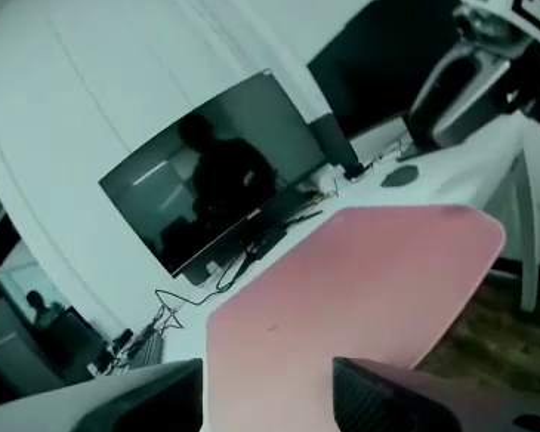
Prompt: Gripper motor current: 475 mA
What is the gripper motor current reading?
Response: 475 mA

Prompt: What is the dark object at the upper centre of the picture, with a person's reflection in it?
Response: It is a monitor with its screen dark.

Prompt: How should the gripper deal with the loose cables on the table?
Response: Move slowly and avoid snagging them.

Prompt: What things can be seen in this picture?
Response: There are dark screens, a white table, tangled cables, a flat pink object with rounded corners, and part of a robotic device.

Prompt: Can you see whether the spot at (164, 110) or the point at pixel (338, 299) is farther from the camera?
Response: spot at (164, 110)

